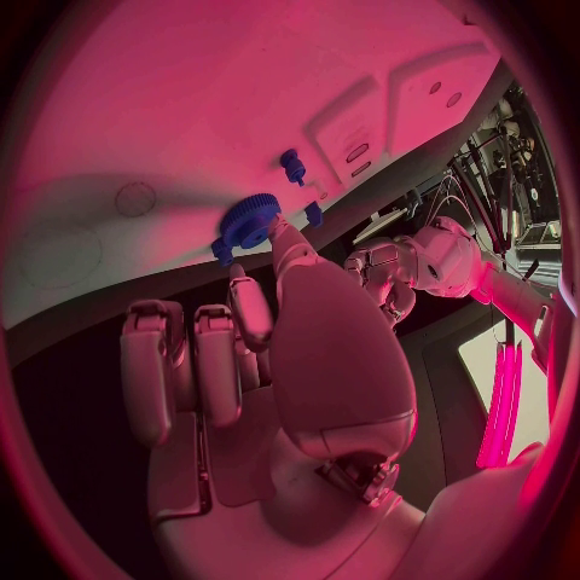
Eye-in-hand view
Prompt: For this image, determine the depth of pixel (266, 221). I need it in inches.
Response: 5.6 in

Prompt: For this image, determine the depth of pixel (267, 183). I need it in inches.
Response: 4.7 in

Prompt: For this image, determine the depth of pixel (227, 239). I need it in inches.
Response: 5.7 in

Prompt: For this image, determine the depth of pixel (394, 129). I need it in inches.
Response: 3.9 in

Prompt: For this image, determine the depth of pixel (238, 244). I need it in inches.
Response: 6.1 in

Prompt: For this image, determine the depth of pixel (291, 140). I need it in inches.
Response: 3.5 in

